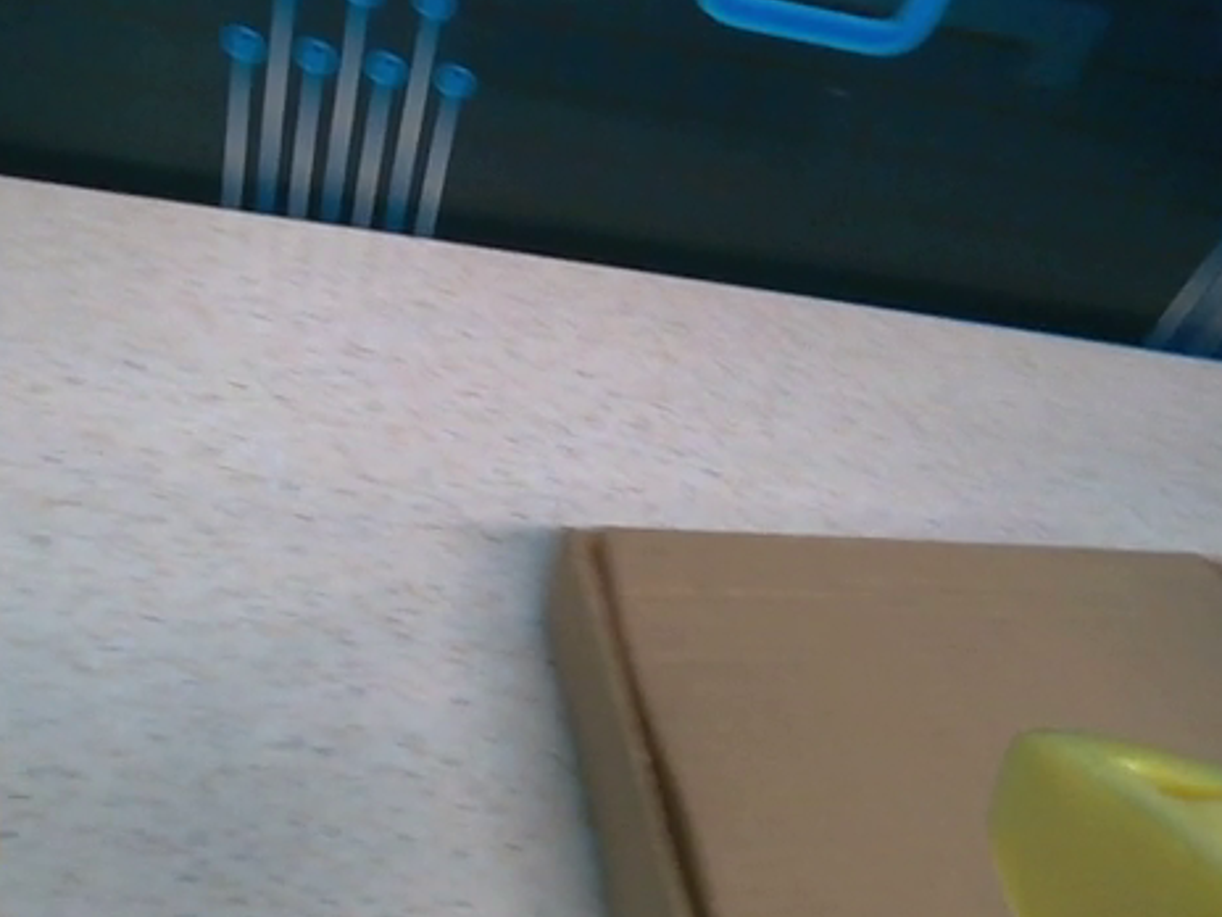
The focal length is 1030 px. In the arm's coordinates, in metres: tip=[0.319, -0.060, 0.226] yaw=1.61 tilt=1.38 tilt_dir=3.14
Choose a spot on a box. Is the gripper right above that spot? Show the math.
Box: pixel (946, 776)
Spot straight below the gripper: below the image
Error right in the image: about 0.178 m
Error up in the image: about 0.122 m
Image right, in the arm's axes = (cos(yaw), sin(yaw)) = (cos(1.61), sin(1.61)) = (-0.039, 0.999)
Image up, in the arm's axes = (-sin(yaw), cos(yaw)) = (-0.999, -0.039)
Move = error right * image right + error up * image up = 0.178 * (-0.039, 0.999) + 0.122 * (-0.999, -0.039) = (-0.129, 0.173) m
New position = tip + move = (0.319, -0.060) + (-0.129, 0.173) = (0.190, 0.113) m
Length of the move = sqrt((-0.129)^2 + 0.173^2) = 0.216 m
Lined up (within 0.02 m)? 0.216 >= 0.02, so no
